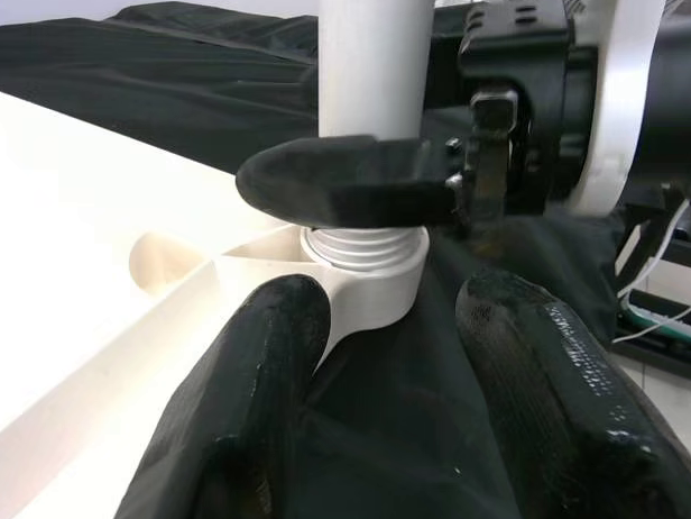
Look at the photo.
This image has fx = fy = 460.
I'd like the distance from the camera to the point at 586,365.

6.2 centimetres

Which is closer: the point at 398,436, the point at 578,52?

the point at 578,52

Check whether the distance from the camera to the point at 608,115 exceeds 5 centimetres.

yes

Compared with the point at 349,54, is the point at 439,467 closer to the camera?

no

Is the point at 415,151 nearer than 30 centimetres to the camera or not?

yes

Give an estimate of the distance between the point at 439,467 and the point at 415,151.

11.9 centimetres

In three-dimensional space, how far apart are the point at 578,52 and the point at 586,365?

9.0 centimetres

